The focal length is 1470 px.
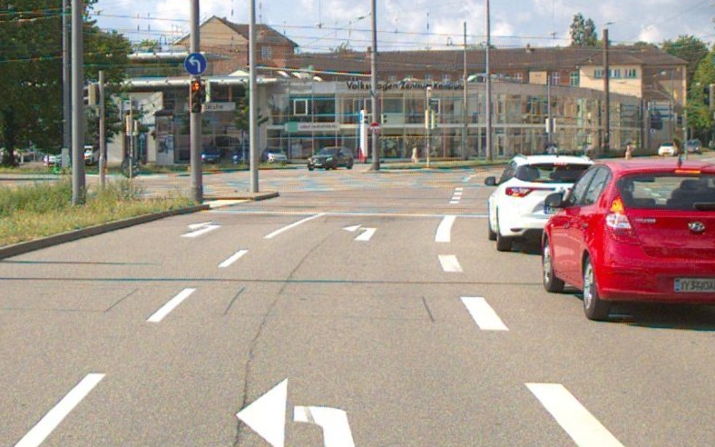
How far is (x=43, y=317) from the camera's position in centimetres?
1278

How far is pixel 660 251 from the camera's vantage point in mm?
13418

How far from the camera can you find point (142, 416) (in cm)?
826

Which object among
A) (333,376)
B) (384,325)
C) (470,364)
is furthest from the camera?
(384,325)

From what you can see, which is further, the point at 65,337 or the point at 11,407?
the point at 65,337

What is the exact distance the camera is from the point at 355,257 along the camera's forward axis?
20.1 m

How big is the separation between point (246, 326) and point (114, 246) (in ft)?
30.3

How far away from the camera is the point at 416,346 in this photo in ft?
37.7

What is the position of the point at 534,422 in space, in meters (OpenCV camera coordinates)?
(1.00, 1.08, 8.55)

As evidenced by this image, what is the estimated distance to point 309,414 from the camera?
866 cm

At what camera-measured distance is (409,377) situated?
9.99 metres

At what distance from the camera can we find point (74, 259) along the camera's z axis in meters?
19.0

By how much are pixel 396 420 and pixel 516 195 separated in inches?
556

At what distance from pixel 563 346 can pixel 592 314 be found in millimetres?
2283

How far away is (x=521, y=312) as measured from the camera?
14031 mm

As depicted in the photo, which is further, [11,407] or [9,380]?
[9,380]

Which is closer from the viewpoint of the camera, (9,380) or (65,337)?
(9,380)

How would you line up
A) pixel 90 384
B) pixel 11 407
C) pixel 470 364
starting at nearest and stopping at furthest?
pixel 11 407
pixel 90 384
pixel 470 364

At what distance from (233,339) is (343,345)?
920 mm

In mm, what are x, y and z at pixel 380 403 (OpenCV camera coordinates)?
(135, 1029, 8887)

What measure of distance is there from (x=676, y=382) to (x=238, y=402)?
310 centimetres

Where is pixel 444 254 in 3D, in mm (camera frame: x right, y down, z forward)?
(1231, 424, 21236)

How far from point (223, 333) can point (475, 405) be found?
3611 mm
